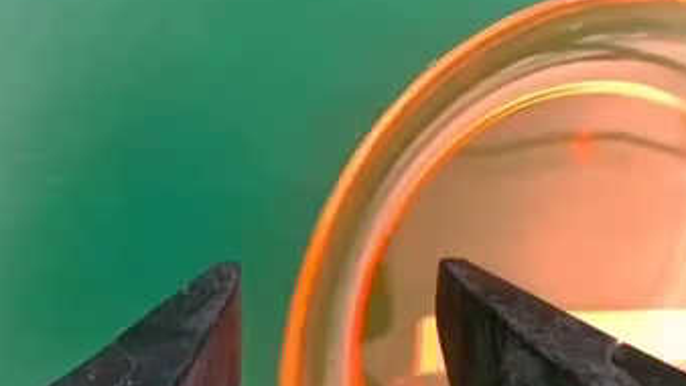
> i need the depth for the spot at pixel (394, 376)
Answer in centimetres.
Roughly 13.9 cm from the viewpoint.
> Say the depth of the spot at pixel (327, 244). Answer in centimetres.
The depth is 13.0 cm.
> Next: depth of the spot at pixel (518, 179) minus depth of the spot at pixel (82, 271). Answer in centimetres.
About 2.8 cm.
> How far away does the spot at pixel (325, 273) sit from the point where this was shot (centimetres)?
It's roughly 13.0 cm from the lens.
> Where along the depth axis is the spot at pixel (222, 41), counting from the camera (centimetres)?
It's roughly 12.6 cm from the lens.
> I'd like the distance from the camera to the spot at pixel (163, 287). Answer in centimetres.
Somewhere near 12.5 cm.
